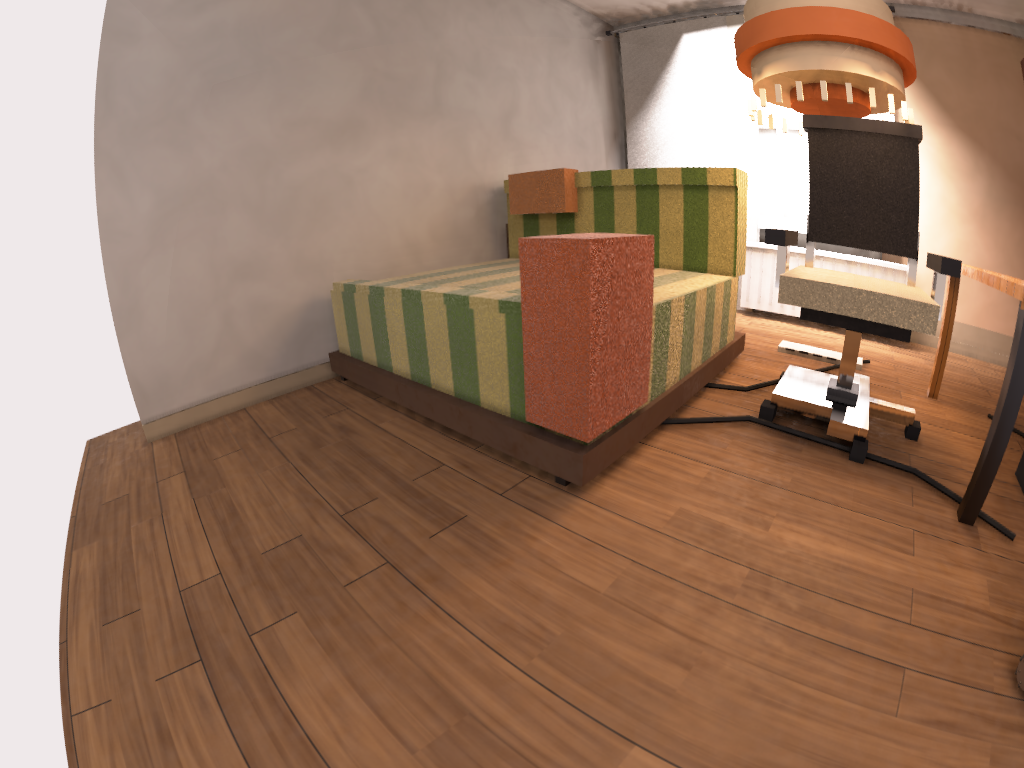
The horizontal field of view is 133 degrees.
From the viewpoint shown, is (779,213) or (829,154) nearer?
(829,154)

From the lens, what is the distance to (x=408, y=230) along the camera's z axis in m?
2.43

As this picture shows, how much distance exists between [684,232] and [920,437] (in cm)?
150.3

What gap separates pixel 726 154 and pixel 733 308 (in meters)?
1.94

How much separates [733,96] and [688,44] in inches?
25.38

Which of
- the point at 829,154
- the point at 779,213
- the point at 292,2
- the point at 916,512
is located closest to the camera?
the point at 916,512

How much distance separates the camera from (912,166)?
44.27 inches

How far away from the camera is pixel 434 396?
1.57m

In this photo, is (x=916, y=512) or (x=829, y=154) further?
(x=829, y=154)

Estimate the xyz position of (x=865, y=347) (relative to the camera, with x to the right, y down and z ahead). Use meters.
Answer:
(2.466, -0.255, 2.394)

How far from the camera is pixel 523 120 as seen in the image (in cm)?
283.8

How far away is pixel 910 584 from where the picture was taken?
2.252 ft

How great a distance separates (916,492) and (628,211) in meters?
1.92

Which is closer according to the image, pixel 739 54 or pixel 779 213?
pixel 739 54

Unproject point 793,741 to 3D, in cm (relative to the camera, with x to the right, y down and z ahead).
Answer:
(47.4, 60.2, 46.2)

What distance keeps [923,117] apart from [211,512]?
4.79 m

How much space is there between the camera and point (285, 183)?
1831mm

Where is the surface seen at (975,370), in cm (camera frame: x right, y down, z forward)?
(326.0, -9.5, 188.2)

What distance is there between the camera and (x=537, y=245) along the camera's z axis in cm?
106.6

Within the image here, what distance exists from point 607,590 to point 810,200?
1.78m

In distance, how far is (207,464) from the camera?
141.8cm

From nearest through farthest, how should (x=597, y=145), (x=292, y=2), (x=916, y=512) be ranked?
1. (x=916, y=512)
2. (x=292, y=2)
3. (x=597, y=145)

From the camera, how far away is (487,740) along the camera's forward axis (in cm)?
56.4
